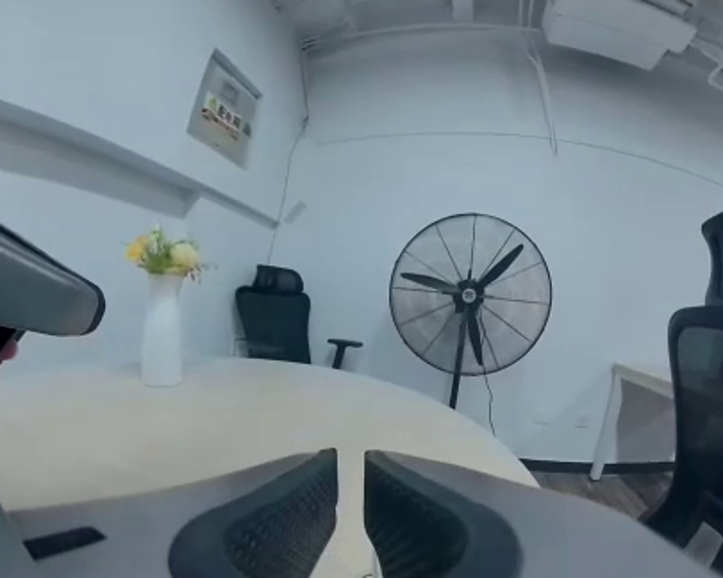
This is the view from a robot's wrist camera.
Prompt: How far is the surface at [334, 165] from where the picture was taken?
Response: about 194.6cm

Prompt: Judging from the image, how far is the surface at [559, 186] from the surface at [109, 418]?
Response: about 229.6cm

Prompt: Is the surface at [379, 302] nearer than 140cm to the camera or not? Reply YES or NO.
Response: NO

